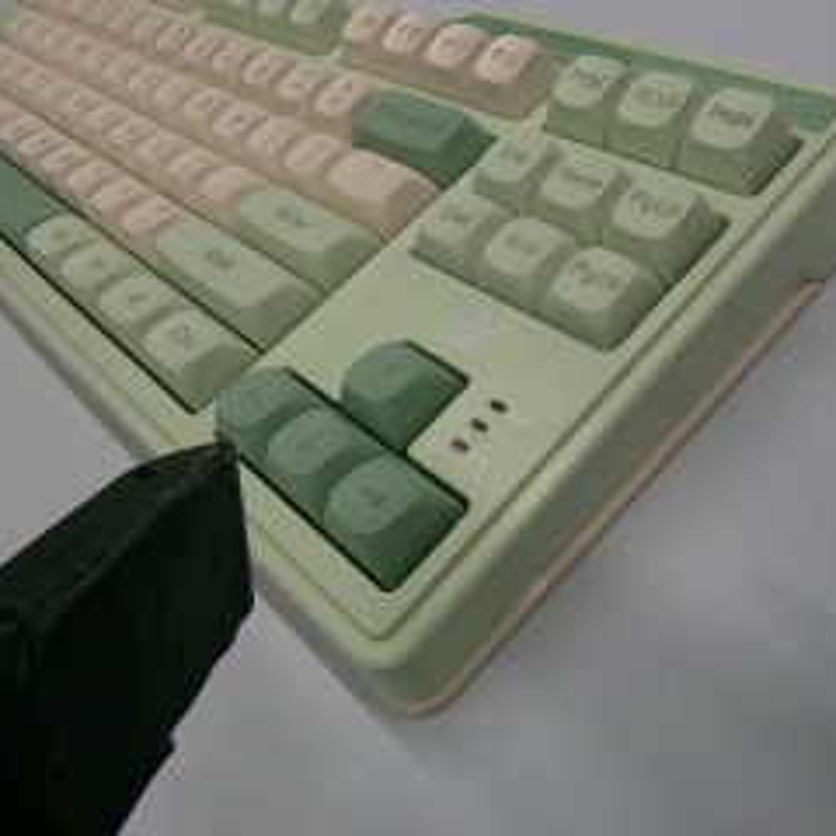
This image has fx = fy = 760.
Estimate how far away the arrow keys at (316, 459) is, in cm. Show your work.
Physical size ≈ 1.6 cm
Edge pixels: (284, 492), (351, 425)
Size in pixels = √((351 - 284)² + (492 - 425)²) = 95 px
Distance = focal length × physical size / size in pixels = 760 × 1.6 / 95 = 12.8 cm
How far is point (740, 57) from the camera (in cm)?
23.6
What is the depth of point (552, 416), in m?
0.133
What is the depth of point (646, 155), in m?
0.162
